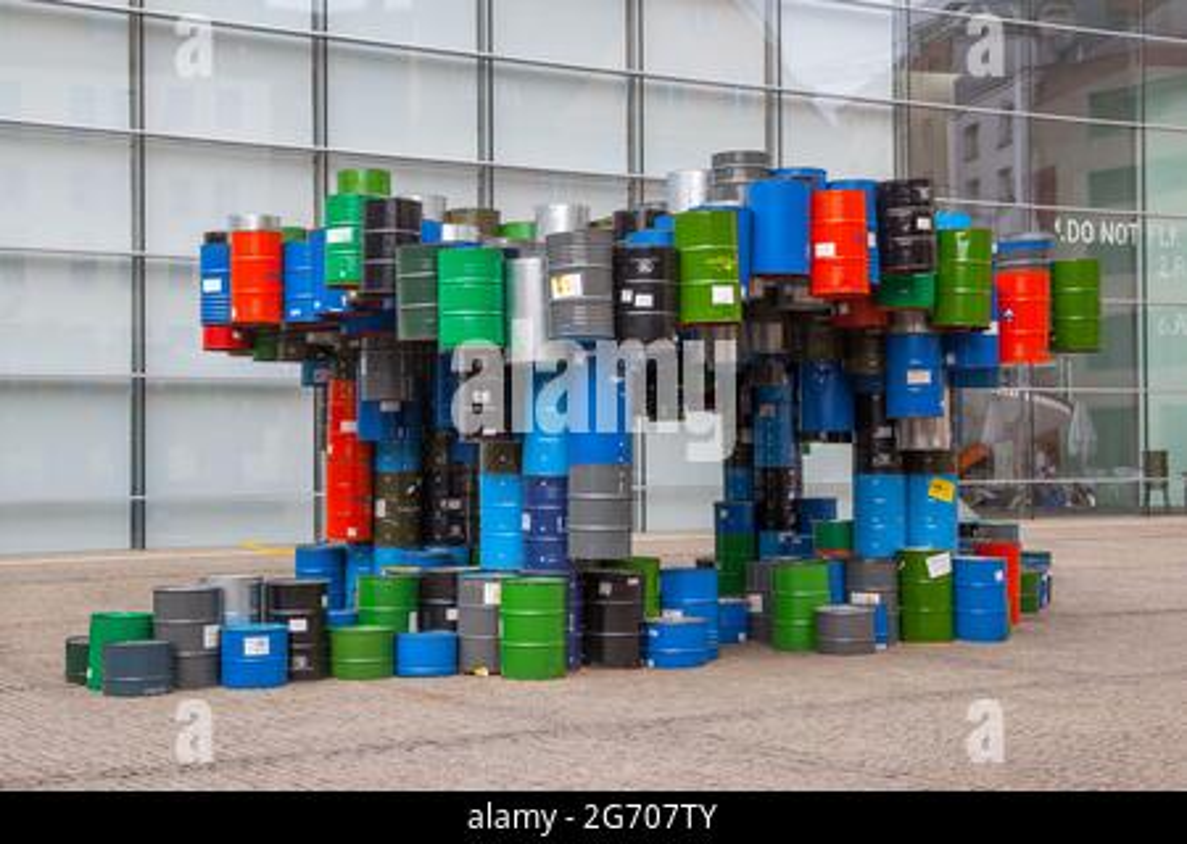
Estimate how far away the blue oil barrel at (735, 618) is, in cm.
1400.4
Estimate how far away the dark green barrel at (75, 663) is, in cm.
1168.8
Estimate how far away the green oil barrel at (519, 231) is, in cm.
1743.8
